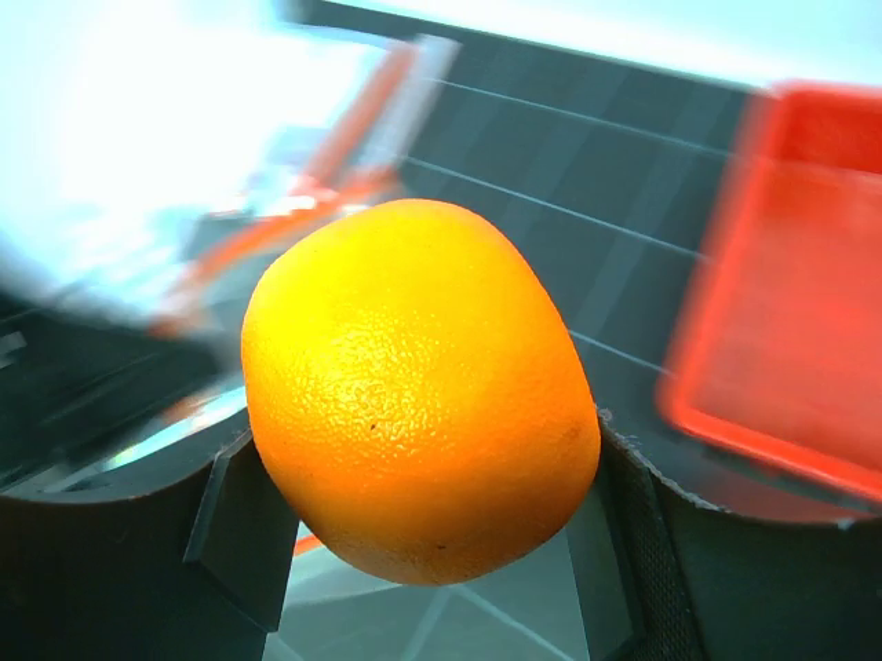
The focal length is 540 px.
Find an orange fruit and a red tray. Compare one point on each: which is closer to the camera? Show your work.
Orange fruit: pixel (423, 413), depth ≈ 8.6 cm
Red tray: pixel (776, 357), depth ≈ 40.0 cm
Depths: 8.6 < 40.0
Closer: orange fruit
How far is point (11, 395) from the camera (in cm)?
17.4
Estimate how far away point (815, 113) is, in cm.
40.6
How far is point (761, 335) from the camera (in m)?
0.41
